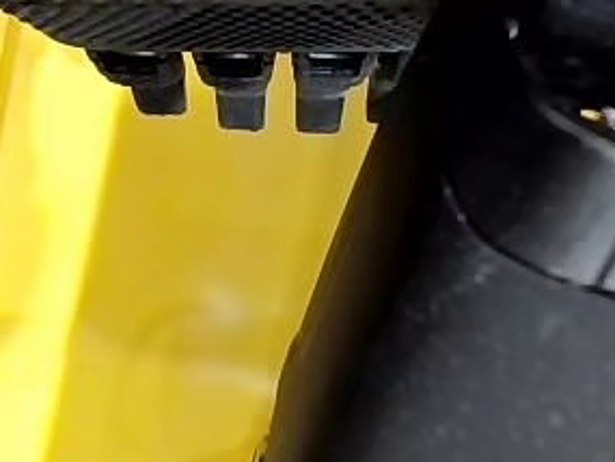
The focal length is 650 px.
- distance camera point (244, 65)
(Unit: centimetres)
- 13.2 cm
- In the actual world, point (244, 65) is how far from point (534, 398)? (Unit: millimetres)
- 84 mm
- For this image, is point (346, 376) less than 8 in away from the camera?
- Yes
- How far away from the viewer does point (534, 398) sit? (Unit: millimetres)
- 82 mm
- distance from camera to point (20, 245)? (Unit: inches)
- 18.7 in
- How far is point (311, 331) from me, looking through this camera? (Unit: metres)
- 0.097 m
